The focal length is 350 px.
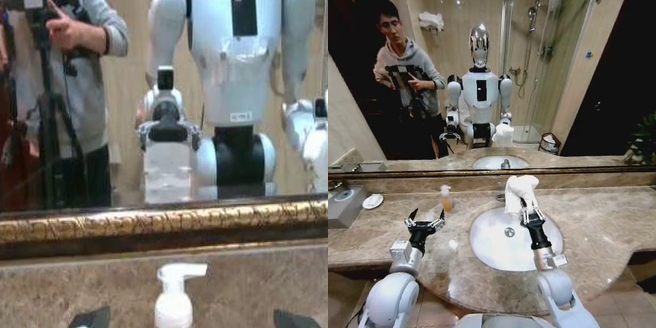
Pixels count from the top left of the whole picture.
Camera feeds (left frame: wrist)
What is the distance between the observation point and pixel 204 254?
1.376 feet

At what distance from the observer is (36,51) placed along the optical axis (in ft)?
4.16

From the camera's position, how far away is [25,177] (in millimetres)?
1349

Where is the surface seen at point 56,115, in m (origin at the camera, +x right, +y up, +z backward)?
(-0.396, 0.133, -1.298)

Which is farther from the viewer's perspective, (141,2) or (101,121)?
(141,2)

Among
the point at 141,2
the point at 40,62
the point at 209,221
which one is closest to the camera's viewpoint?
the point at 209,221

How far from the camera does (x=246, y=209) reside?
15.99 inches

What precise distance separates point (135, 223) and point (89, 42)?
3.029 feet

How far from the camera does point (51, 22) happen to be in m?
1.19

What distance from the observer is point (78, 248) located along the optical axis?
1.379 feet

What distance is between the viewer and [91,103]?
1.34 metres

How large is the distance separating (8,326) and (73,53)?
96.2cm

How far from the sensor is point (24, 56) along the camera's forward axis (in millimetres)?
1284

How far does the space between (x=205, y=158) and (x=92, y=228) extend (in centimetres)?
52.0

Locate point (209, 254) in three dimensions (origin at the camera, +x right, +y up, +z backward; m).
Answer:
(0.057, -0.084, -0.419)

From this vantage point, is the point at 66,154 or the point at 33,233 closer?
the point at 33,233

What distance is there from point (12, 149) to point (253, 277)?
1.08 m

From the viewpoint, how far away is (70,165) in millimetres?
1340

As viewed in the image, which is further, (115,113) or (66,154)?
(115,113)

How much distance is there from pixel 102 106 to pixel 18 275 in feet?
3.19

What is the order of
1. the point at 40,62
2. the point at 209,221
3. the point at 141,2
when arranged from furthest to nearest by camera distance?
1. the point at 141,2
2. the point at 40,62
3. the point at 209,221

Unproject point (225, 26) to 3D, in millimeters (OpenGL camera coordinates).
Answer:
(158, 261, -897)

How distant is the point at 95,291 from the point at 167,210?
121 mm
